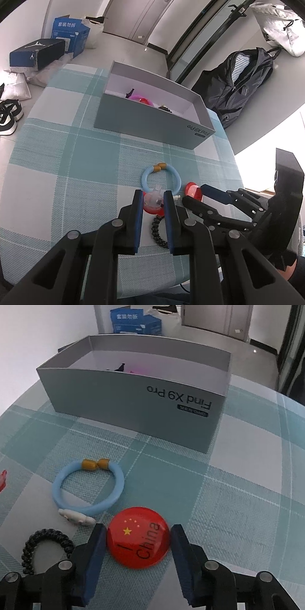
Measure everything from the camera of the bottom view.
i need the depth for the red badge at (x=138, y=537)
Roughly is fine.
~11 cm
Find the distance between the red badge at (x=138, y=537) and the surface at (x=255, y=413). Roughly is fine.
~19 cm
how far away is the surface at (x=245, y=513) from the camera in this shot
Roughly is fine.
~13 cm
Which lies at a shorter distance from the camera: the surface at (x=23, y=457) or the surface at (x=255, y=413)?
The surface at (x=23, y=457)
